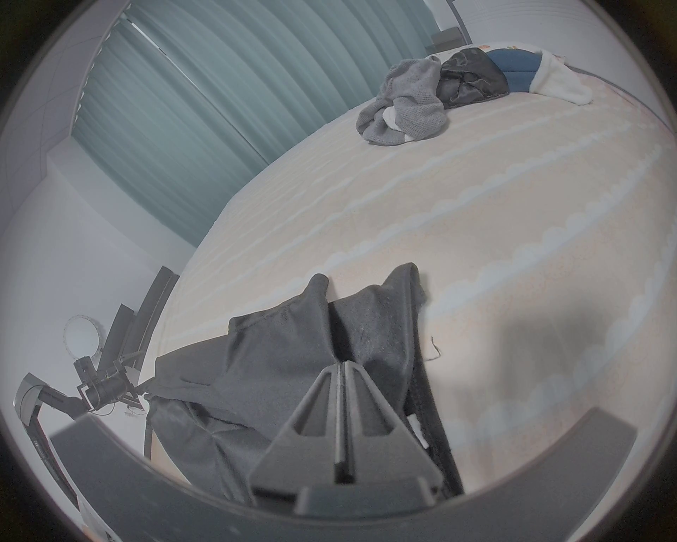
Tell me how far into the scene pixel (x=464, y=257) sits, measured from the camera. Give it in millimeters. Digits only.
111
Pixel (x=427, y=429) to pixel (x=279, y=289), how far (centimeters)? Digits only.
18.7
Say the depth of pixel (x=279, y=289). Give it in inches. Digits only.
8.1
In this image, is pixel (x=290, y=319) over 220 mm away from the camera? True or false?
False
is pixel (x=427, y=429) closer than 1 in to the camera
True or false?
False
